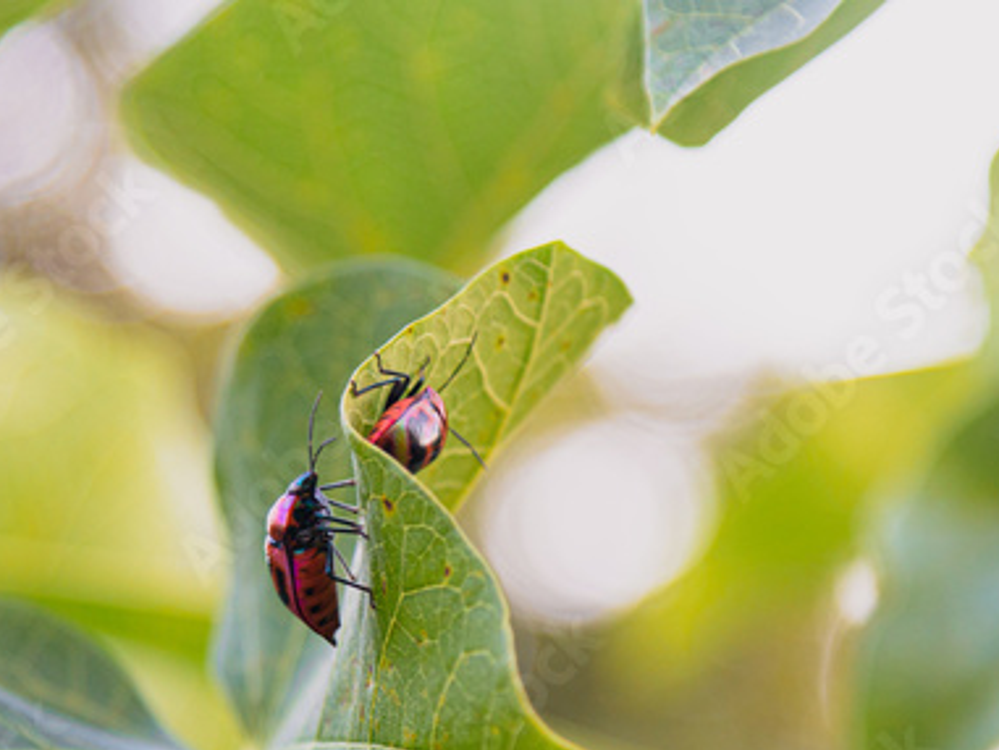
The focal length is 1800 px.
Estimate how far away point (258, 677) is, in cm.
22.2
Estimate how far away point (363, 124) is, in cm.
23.5
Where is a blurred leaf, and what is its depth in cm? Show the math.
Pixel: (279, 449)
Edges: (237, 711), (342, 266)
Apparent size = sqrt((342 - 237)^2 + (711 - 266)^2) = 457 px
Real size ≈ 5.6 cm
Depth = focal length * real size / apparent size = 1800 * 5.6 / 457 = 22.1 cm
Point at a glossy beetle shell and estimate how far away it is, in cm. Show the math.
Pixel: (302, 557)
Edges: (292, 483), (326, 641)
Apparent size = sqrt((326 - 292)^2 + (641 - 483)^2) = 162 px
Real size ≈ 1.7 cm
Depth = focal length * real size / apparent size = 1800 * 1.7 / 162 = 18.9 cm
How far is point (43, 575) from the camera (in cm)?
29.9
